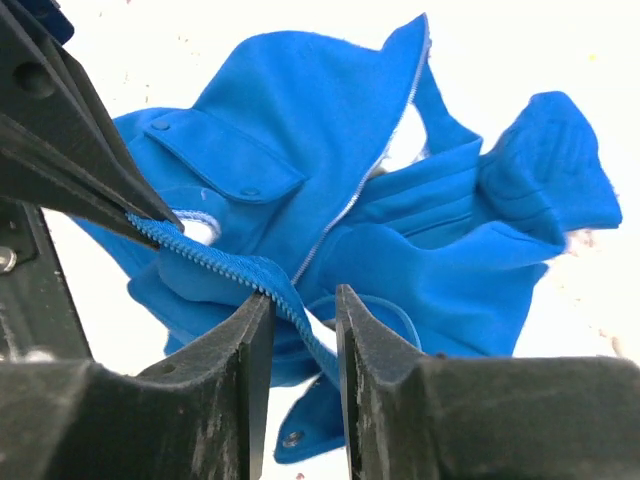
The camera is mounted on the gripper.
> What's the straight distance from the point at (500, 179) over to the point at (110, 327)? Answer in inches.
Roughly 16.7 in.
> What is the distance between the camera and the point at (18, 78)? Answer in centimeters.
Roughly 9.6 cm.
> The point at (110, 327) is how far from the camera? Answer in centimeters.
Roughly 40.3 cm.
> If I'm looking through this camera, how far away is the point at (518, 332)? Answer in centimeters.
Roughly 35.2 cm.
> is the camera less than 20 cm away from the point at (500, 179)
No.
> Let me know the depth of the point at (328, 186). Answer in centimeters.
Roughly 36.7 cm.
